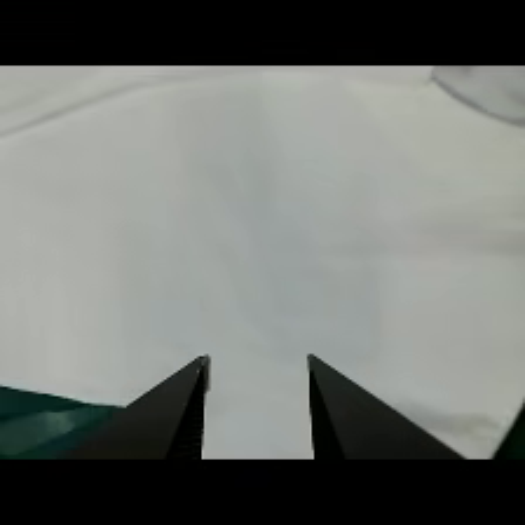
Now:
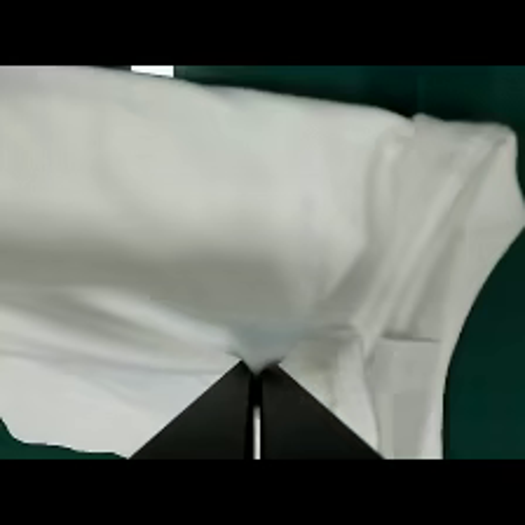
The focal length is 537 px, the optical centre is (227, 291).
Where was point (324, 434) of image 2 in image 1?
on the gripper
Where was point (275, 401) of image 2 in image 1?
on the gripper
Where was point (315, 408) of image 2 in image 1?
on the gripper
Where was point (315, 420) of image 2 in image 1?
on the gripper
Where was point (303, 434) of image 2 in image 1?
on the gripper
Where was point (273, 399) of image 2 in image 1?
on the gripper
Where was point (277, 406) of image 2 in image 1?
on the gripper
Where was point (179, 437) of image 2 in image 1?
on the gripper
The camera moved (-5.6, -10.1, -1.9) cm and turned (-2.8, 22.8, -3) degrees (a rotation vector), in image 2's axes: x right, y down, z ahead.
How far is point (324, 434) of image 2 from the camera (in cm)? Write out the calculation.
Same point in image 1: it moves with the camera, so can't triangulate
Estimated depth ≈ 11.2 cm
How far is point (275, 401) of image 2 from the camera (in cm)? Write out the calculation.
Same point in image 1: it moves with the camera, so can't triangulate
Estimated depth ≈ 13.1 cm
